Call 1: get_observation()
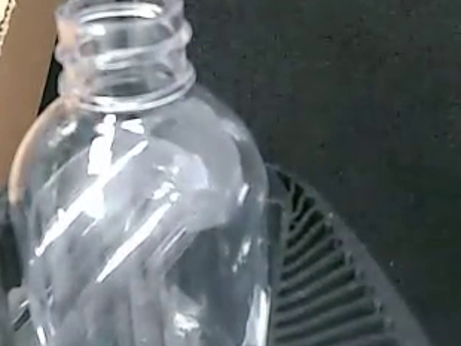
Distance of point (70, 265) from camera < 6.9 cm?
no
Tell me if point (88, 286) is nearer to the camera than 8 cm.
no
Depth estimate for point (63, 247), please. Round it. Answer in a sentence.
Point (63, 247) appears at a camera distance of 11 cm.
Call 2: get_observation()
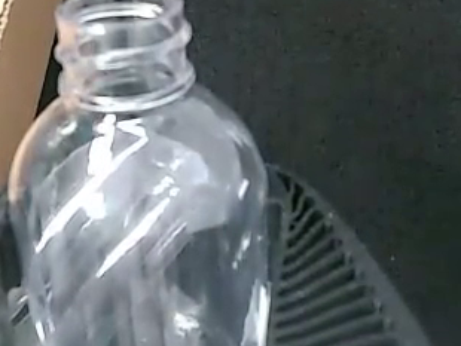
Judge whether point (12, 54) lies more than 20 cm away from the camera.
no
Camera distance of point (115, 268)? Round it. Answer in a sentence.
Point (115, 268) lies at roughly 11 cm from the camera.
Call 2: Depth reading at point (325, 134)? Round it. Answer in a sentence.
The distance from the camera to point (325, 134) is 20 cm.
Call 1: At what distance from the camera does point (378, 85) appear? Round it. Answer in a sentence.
Along the camera's viewing axis, point (378, 85) is 21 cm out.
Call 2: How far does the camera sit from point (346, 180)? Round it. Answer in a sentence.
The estimated depth of point (346, 180) from the camera is 20 cm.
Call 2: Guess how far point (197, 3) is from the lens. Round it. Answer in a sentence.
Seen from the camera, point (197, 3) lies at a depth of 22 cm.
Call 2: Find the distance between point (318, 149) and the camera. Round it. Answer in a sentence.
The z-distance from the camera to point (318, 149) is 20 cm.
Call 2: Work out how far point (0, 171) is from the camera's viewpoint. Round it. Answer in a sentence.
Looking through the camera, point (0, 171) is about 18 cm away.
